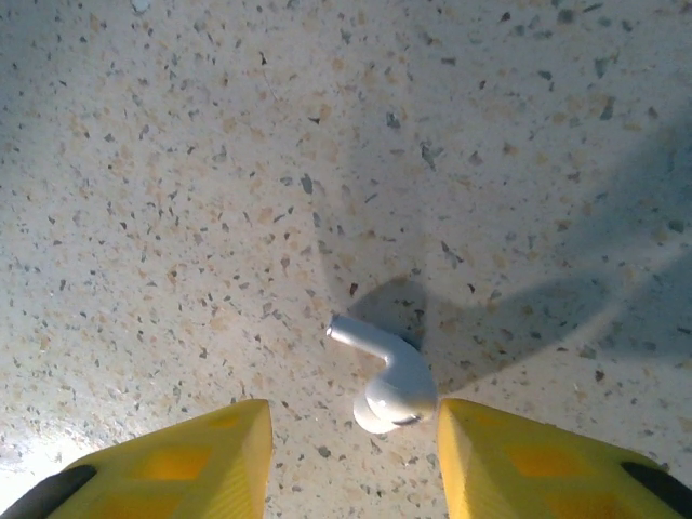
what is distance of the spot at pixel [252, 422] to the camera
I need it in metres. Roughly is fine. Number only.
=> 0.08
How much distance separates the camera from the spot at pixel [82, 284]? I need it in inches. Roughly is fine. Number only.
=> 6
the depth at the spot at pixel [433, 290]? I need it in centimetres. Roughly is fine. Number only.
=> 10
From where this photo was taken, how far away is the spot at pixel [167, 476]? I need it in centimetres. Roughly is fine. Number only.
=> 7
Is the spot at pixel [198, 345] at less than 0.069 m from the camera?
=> no
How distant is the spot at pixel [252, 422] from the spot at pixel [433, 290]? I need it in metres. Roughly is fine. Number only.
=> 0.05
